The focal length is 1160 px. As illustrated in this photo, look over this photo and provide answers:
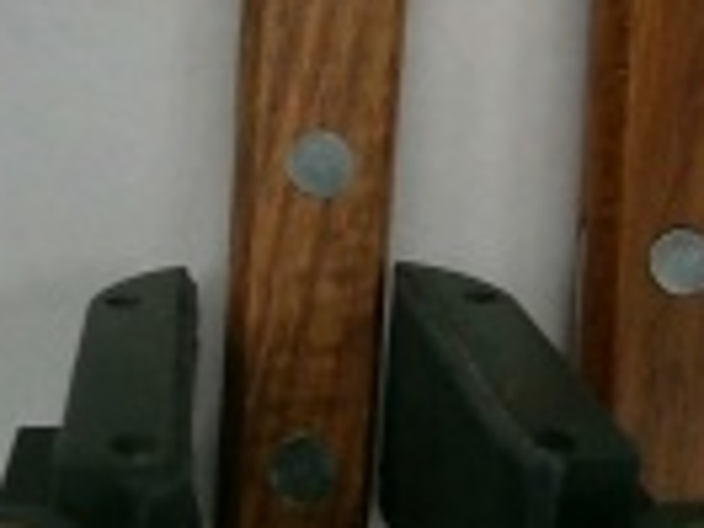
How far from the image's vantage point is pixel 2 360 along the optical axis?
0.351ft

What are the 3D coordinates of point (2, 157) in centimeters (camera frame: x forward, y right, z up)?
(10.9, -3.4, 1.0)

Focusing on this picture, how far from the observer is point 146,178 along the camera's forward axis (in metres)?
0.111

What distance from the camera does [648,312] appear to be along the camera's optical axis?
0.106 metres

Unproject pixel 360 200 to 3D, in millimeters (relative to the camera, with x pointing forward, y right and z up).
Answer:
(91, 0, 5)

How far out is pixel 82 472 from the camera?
6.8 cm

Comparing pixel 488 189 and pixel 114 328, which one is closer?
pixel 114 328

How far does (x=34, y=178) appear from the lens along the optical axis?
109mm

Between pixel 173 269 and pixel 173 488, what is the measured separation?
0.042m

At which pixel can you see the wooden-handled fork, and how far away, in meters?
(322, 178), 0.091 meters

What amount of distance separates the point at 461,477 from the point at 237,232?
2.8cm

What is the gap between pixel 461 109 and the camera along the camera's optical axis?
0.378ft

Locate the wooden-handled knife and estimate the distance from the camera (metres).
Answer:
(680, 125), 0.107 metres

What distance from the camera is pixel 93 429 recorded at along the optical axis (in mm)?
72

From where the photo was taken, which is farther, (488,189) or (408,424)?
(488,189)

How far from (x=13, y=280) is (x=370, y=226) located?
0.038 meters

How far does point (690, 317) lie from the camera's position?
106mm
